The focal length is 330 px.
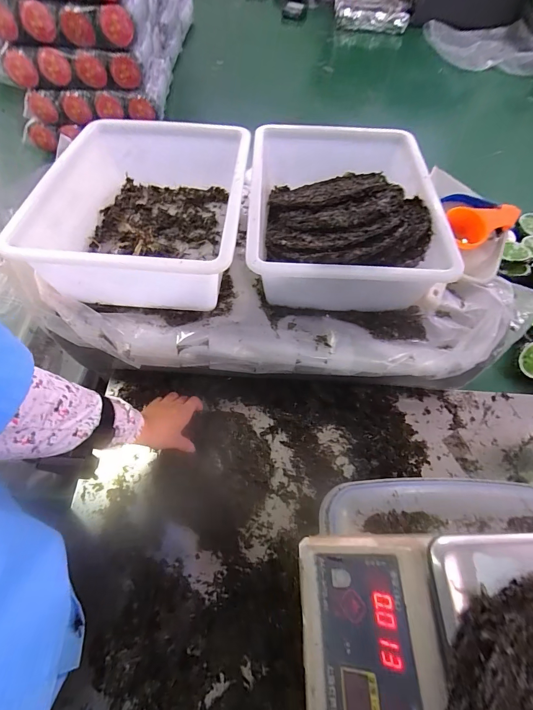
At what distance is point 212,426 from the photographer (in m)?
0.600

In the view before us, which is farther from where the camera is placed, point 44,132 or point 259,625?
point 44,132

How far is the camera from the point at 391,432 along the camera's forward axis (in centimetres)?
60.0

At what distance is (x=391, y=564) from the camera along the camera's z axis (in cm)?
29.7

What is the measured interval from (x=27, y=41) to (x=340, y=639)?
2.638m

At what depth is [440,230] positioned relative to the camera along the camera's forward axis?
1.556 feet

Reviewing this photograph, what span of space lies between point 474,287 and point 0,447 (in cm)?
66.0

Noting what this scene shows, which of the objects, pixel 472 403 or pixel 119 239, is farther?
pixel 472 403

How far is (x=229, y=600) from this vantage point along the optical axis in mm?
481

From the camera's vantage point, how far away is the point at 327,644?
303 millimetres

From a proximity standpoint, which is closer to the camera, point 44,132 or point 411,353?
point 411,353

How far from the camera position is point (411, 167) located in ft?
2.091

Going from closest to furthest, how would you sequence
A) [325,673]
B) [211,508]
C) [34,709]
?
[34,709]
[325,673]
[211,508]

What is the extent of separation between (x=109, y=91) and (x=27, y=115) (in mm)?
538

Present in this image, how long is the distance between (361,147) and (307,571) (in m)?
0.695

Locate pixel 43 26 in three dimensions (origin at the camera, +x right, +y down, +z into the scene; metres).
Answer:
(-1.072, -1.582, 1.606)

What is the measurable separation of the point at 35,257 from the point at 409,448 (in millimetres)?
623

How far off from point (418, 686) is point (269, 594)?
0.268 m

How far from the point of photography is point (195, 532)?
52.5 centimetres

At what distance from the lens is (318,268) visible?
0.428 metres

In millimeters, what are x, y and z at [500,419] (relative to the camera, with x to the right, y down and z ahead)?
(447, 124, 639)

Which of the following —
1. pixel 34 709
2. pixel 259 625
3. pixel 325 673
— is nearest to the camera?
pixel 34 709

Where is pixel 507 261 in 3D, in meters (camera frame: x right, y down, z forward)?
(1.233, -0.479, 1.709)
